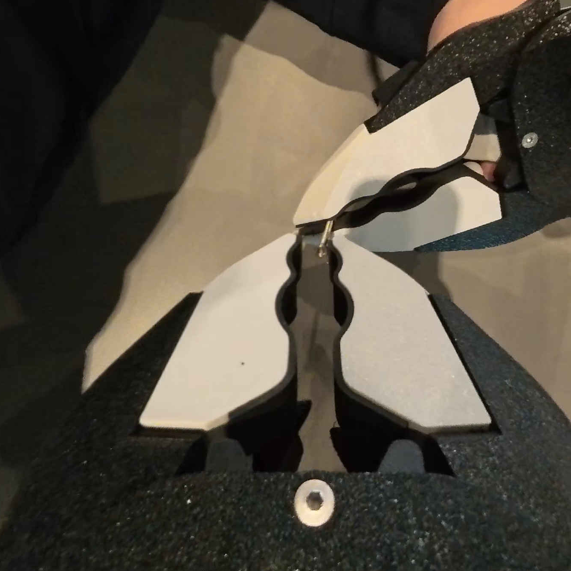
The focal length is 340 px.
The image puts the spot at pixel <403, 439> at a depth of 6.3 cm.
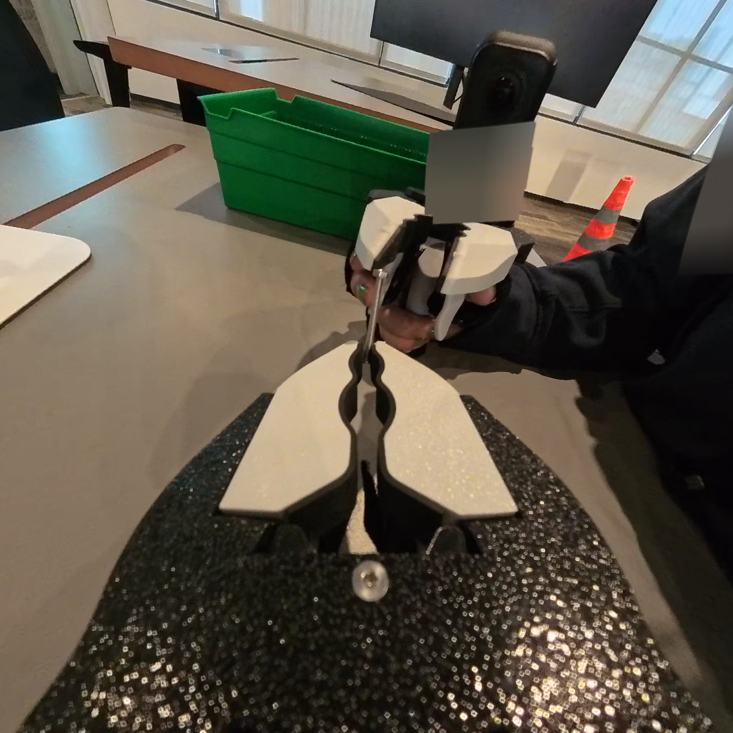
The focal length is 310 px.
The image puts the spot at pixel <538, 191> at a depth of 348.4 cm.
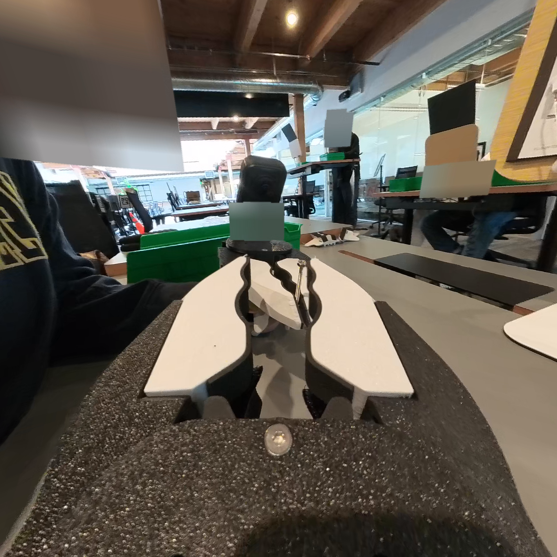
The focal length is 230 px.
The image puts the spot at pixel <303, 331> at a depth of 28.7 cm.
